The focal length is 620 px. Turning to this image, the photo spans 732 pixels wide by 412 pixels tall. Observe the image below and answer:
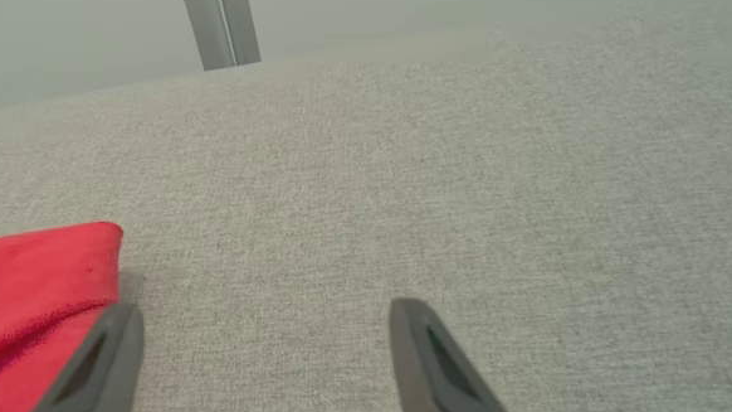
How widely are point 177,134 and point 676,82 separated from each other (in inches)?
9.70

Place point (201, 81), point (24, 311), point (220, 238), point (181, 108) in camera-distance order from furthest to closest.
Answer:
point (201, 81) > point (181, 108) > point (220, 238) > point (24, 311)

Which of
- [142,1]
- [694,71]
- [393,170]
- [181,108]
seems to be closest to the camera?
[393,170]

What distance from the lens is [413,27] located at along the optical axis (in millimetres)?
768

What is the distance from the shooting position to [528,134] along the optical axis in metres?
0.296

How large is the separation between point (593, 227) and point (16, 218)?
25.7 centimetres

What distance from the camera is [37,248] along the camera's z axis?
0.682 ft

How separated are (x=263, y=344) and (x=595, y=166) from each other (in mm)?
152

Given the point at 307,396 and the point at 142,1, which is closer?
the point at 307,396

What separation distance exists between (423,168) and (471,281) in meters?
0.073

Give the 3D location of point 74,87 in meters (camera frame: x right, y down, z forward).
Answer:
(-0.372, -0.156, 0.764)

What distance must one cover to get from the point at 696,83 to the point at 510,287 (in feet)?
0.535

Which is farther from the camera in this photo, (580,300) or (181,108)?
(181,108)

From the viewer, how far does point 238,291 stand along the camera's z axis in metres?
0.227

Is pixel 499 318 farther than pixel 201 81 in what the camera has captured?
No

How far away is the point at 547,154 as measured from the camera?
11.10 inches

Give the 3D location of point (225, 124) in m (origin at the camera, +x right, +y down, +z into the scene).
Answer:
(-0.078, -0.046, 0.345)

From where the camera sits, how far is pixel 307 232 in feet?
0.827

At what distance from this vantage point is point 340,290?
22.4cm

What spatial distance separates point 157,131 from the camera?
0.349 metres

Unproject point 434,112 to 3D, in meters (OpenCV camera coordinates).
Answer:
(0.032, -0.045, 0.323)

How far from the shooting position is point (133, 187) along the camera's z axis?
0.297 meters

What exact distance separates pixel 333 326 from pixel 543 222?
0.089 m
